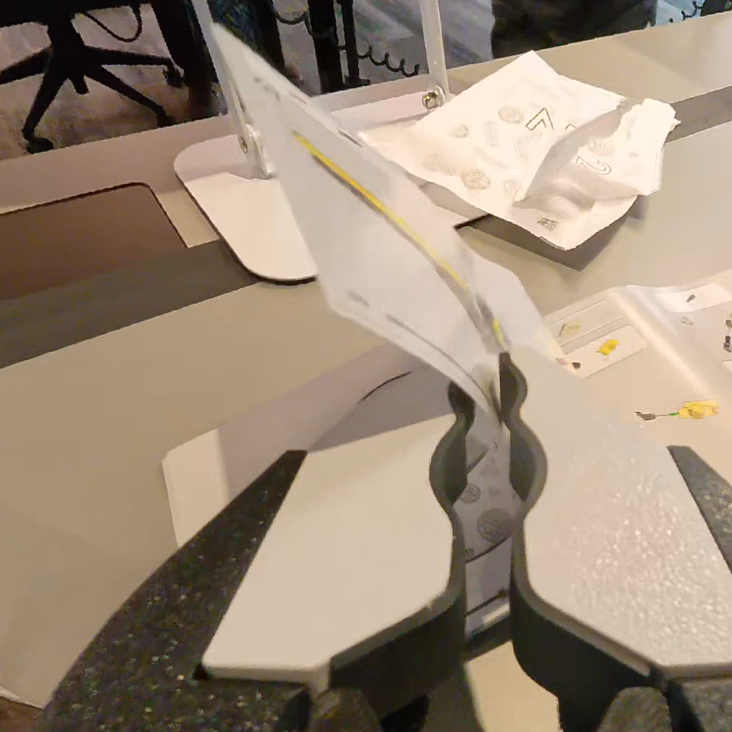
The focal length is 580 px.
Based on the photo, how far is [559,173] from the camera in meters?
0.369

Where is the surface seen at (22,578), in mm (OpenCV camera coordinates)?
(-117, 77, 235)

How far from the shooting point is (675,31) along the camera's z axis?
577mm

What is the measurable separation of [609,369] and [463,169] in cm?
18.3

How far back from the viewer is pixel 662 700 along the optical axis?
0.174ft

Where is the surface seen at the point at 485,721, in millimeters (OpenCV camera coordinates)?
(40, 116, 178)

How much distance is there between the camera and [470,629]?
0.572ft

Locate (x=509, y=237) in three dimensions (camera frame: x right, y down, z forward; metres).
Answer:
(0.092, -0.080, 0.352)

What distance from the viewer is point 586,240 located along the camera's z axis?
32.8 centimetres

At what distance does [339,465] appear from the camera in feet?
0.308

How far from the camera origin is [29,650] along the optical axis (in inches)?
8.55

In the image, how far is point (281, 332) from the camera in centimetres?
31.1

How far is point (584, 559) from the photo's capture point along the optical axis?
0.229ft
